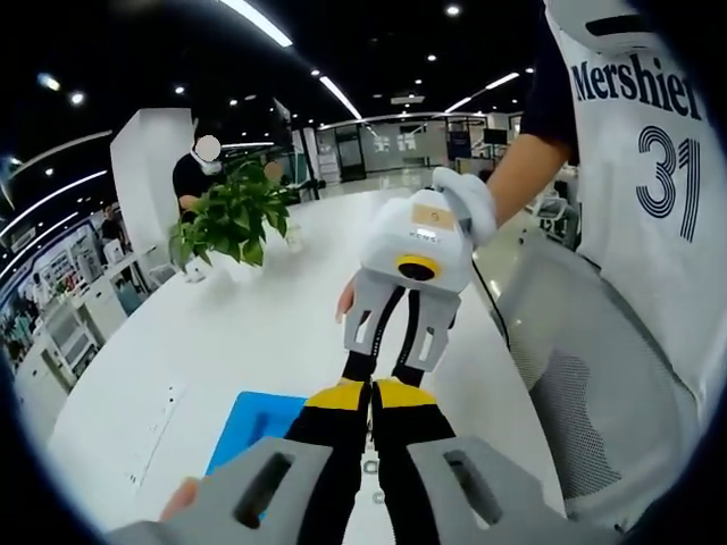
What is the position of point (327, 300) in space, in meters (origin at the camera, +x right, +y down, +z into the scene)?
(-0.086, 0.058, 0.524)

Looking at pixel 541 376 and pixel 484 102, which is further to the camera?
pixel 484 102

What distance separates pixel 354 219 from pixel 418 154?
5.051 m

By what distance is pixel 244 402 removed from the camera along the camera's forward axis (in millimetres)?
254

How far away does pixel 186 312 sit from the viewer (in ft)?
1.835

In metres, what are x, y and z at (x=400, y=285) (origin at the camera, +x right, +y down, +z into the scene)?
(0.026, 0.009, 0.185)

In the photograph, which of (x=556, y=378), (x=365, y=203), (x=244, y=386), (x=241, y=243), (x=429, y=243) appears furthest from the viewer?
(x=365, y=203)

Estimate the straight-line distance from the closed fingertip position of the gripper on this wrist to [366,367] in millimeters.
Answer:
54

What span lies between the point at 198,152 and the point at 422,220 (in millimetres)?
1504

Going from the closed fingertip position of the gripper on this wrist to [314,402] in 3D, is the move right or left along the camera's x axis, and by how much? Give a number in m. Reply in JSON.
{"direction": "left", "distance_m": 0.025}

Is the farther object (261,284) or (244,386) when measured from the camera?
(261,284)

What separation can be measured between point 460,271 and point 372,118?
5.963m

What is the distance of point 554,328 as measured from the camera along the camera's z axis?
10.71 inches

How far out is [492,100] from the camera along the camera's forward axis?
3824 mm

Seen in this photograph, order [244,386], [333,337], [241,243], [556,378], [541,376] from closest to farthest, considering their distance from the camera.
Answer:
[556,378], [541,376], [244,386], [333,337], [241,243]

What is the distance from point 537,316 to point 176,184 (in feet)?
5.361

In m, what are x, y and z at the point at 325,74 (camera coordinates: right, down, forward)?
(-0.634, -3.075, 2.694)

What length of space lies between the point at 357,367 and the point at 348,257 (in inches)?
22.06

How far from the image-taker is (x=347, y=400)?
9.2 centimetres

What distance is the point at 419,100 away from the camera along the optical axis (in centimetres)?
435.5

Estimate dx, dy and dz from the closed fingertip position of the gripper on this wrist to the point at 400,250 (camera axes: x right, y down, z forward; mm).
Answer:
(16, -72, 20)

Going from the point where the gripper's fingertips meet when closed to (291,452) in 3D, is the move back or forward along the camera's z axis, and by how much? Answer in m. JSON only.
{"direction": "back", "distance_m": 0.066}

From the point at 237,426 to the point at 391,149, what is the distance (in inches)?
231.75

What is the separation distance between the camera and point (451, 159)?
517.0 centimetres

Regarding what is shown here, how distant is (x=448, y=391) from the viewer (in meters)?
0.282

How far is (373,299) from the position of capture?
0.604 feet

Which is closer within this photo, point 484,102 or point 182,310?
point 182,310
